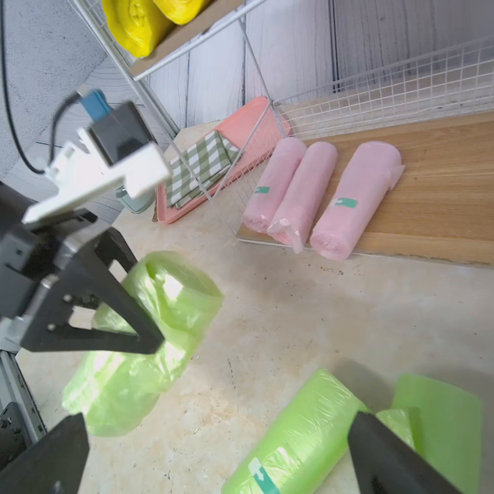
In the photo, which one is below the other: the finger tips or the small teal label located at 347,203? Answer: the finger tips
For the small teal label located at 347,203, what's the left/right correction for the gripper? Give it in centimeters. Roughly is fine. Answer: 13 centimeters to the right
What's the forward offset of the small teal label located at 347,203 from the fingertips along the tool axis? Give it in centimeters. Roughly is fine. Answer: 22 centimeters
